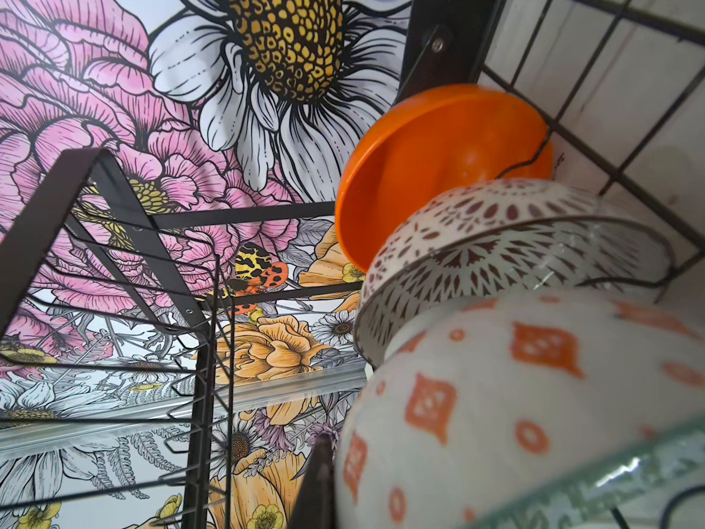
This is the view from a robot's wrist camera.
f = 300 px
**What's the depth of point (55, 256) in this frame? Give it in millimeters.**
307 mm

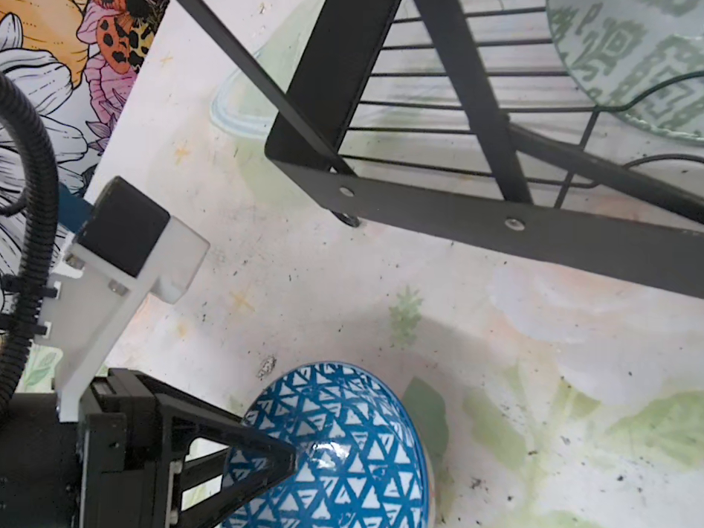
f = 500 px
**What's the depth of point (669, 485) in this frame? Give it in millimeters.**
191 mm

